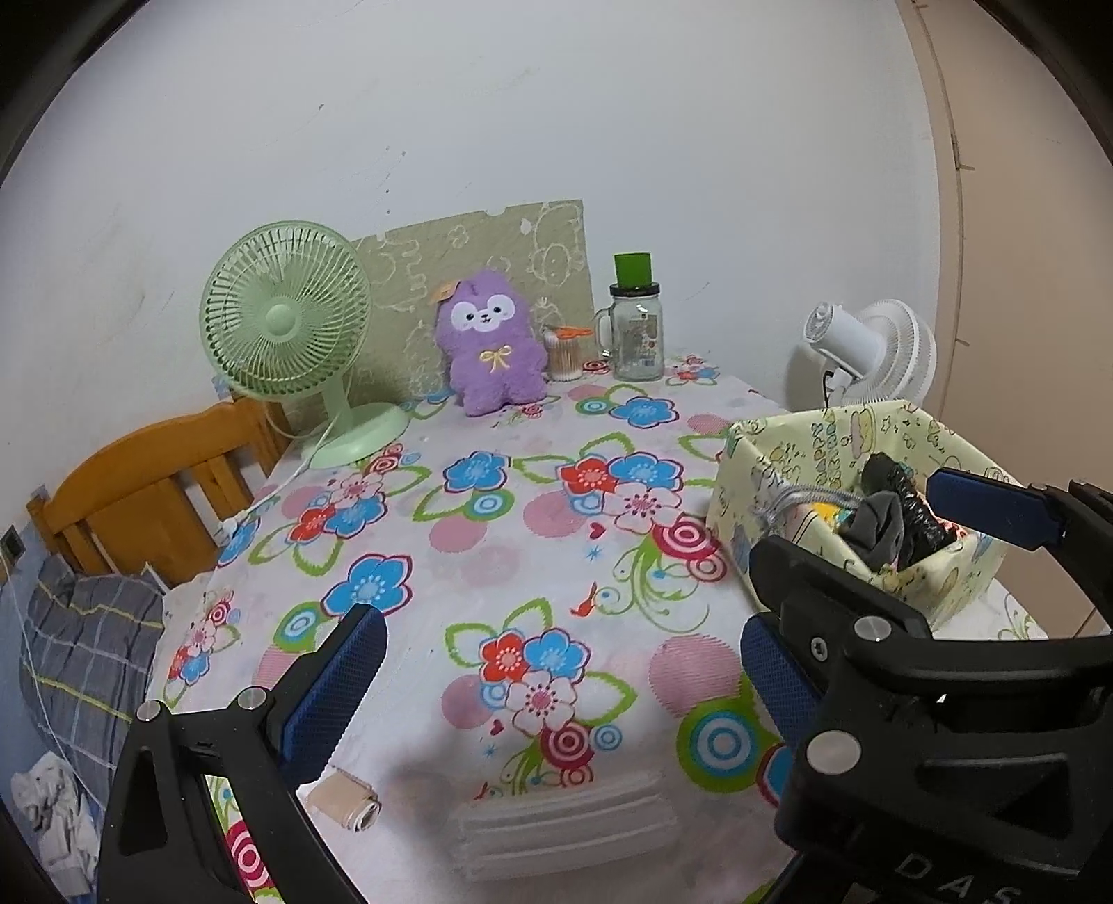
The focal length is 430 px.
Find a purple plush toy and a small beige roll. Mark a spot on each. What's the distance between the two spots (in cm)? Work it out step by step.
Purple plush toy: at (491, 347), depth ~ 55.3 cm
Small beige roll: at (346, 808), depth ~ 16.5 cm
Difference across the image ~ 36.7 cm
Depth difference = 55.3 - 16.5 = 38.8 cm
Total distance = sqrt(difference across the image**2 + depth difference**2) = sqrt(36.7**2 + 38.8**2) = 53.4 cm
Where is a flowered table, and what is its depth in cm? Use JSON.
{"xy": [487, 555], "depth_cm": 34.0}
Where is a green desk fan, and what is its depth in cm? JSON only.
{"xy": [285, 320], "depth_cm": 36.7}
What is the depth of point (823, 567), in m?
0.081
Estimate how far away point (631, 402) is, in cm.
55.1
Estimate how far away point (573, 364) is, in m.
0.641
